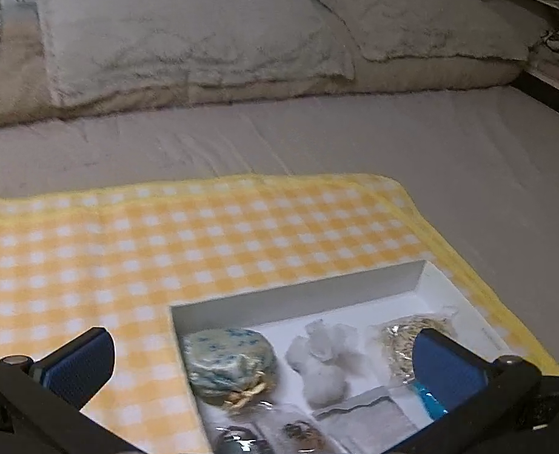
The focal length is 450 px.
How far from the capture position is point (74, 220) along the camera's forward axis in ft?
1.814

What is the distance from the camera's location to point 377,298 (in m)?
0.525

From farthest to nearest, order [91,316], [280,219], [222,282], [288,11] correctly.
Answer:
[288,11]
[280,219]
[222,282]
[91,316]

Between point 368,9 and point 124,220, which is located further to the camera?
point 368,9

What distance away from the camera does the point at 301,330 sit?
0.470 m

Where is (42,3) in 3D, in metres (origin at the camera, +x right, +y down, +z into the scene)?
(-0.528, -0.506, 0.828)

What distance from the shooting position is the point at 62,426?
67 mm

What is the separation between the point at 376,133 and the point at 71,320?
0.708 meters

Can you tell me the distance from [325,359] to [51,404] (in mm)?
345

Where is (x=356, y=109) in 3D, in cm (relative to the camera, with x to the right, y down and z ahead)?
(17.8, -27.1, 101.3)

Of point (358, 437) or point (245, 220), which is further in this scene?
point (245, 220)

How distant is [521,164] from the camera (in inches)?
35.77

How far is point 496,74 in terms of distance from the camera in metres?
1.279

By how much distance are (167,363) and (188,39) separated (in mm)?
706

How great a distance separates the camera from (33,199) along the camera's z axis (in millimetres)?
574

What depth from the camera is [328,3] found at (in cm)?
118.3

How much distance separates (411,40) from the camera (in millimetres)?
1118

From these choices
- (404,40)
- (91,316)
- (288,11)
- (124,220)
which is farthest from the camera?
(404,40)

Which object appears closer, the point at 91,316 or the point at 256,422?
the point at 256,422

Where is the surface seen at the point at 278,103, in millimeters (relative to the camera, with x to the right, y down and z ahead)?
(-1, -270, 972)

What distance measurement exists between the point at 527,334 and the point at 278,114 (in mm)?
643

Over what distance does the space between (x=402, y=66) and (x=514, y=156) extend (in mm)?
381

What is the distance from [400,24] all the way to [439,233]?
0.720 m
